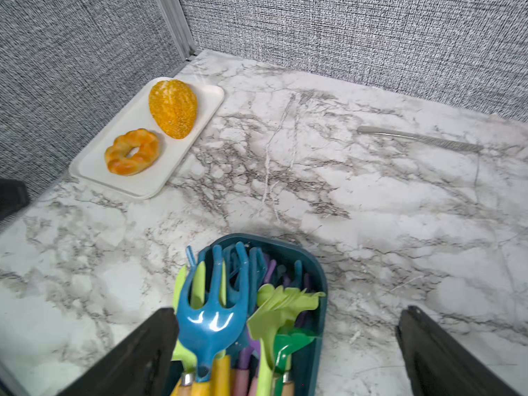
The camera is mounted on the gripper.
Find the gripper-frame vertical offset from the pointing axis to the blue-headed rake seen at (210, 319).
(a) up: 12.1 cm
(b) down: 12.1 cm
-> b
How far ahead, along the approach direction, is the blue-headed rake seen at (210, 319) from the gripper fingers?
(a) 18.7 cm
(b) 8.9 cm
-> b
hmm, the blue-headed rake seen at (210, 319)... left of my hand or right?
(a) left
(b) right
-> a
